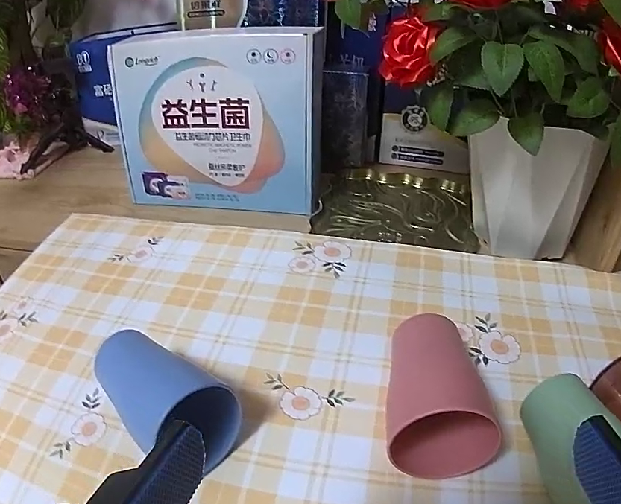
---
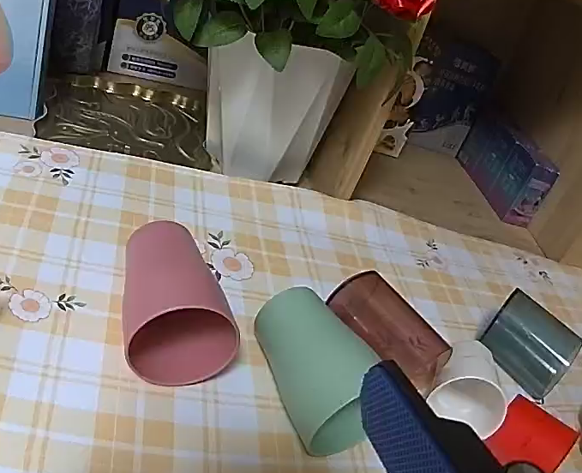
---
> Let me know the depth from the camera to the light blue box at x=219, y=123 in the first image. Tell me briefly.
It's 21.6 in away.
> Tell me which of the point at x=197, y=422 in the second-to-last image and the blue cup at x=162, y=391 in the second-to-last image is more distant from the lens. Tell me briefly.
Looks like the point at x=197, y=422 in the second-to-last image.
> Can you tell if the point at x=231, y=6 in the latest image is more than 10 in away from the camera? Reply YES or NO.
YES
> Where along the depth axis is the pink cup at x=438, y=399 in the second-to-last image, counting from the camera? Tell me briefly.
9.5 in.
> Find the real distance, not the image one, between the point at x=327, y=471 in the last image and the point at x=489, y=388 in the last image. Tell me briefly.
It comes to 5.3 in.
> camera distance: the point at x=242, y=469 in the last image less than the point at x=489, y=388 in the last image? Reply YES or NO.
YES
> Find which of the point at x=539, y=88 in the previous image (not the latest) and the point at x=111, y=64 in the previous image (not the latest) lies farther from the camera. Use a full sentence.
The point at x=111, y=64 in the previous image (not the latest) is deeper.
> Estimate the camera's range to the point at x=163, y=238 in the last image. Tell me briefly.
It's roughly 14.0 in from the lens.
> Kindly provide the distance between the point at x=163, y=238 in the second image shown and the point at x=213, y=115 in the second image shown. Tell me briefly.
10.4 in
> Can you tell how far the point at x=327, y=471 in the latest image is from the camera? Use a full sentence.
The camera is 12.8 in from the point at x=327, y=471 in the latest image.
